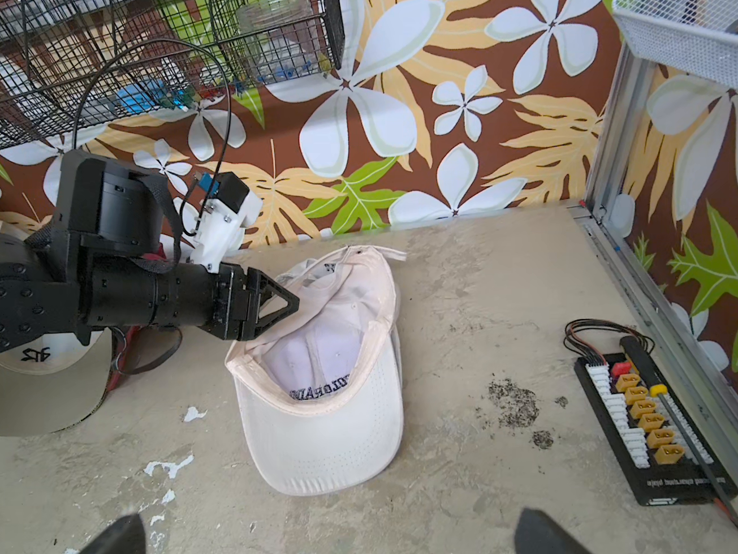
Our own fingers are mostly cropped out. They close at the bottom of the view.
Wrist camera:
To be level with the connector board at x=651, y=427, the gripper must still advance 8 inches.
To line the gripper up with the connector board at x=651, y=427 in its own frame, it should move 11 inches to the right and 6 inches down.
